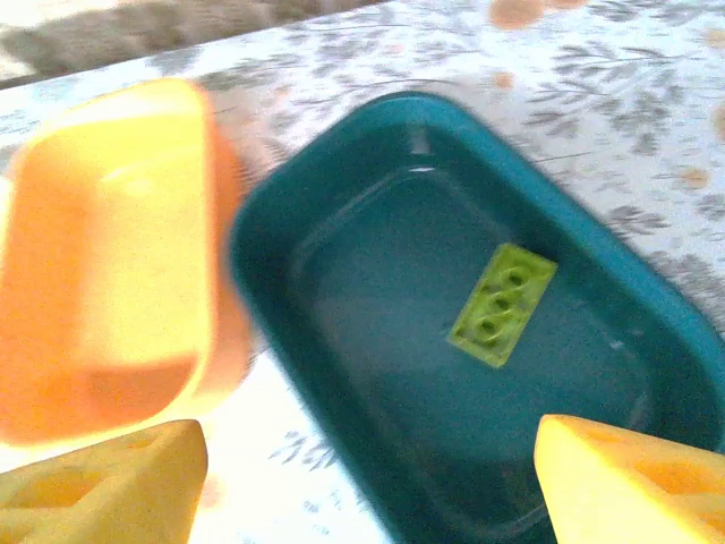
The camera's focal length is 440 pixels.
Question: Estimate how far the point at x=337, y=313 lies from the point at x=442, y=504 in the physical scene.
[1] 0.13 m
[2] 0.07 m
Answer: 1

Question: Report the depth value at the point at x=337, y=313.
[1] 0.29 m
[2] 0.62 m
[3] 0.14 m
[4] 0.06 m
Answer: 1

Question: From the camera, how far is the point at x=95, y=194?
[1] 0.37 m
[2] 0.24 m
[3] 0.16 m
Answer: 1

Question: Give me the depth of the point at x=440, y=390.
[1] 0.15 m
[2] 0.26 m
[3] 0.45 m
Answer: 2

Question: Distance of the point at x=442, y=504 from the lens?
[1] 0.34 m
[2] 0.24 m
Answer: 2

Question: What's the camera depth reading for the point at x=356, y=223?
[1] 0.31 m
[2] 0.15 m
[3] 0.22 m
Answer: 1

